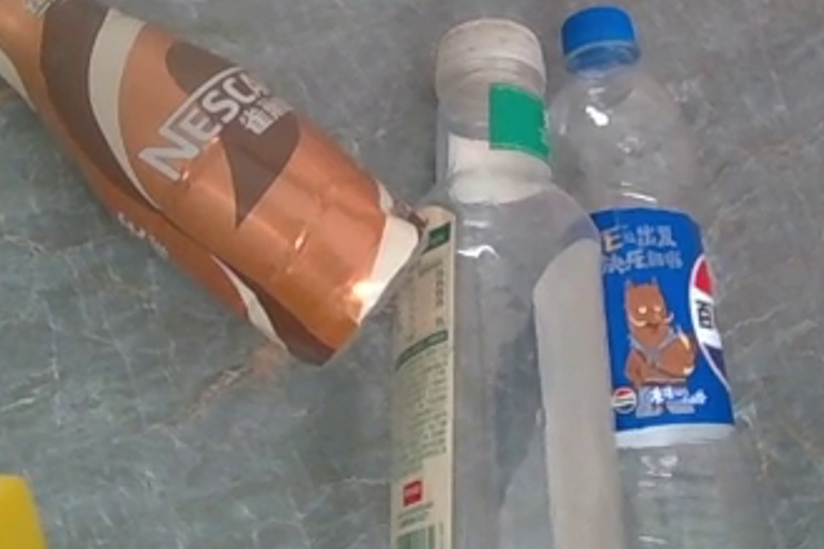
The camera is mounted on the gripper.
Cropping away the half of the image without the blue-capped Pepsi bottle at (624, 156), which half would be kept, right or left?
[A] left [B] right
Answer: [B]
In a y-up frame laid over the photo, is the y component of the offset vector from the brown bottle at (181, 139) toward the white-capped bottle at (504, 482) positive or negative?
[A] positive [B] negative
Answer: [B]
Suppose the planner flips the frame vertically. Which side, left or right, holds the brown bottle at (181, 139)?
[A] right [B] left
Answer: [B]
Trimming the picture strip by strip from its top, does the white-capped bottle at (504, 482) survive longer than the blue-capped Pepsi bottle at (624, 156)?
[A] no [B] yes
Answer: [B]
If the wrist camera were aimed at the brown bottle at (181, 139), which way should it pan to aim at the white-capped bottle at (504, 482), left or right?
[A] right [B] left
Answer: [A]
